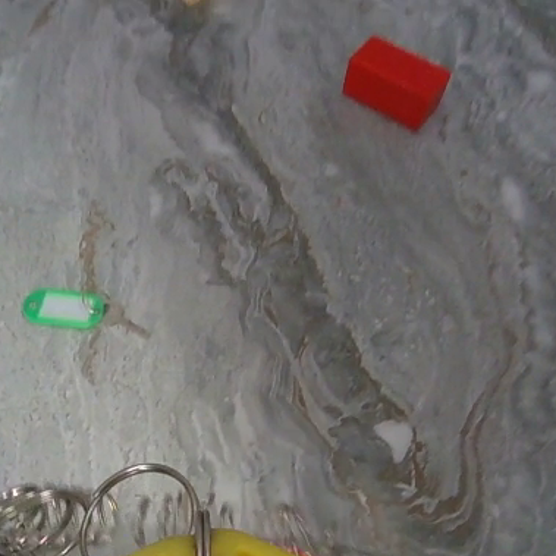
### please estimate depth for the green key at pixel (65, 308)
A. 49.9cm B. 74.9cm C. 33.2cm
C. 33.2cm

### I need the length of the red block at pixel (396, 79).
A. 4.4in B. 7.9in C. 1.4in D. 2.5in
D. 2.5in

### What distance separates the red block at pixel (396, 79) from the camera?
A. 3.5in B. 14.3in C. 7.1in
B. 14.3in

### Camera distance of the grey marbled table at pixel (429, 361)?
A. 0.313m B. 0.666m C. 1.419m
A. 0.313m

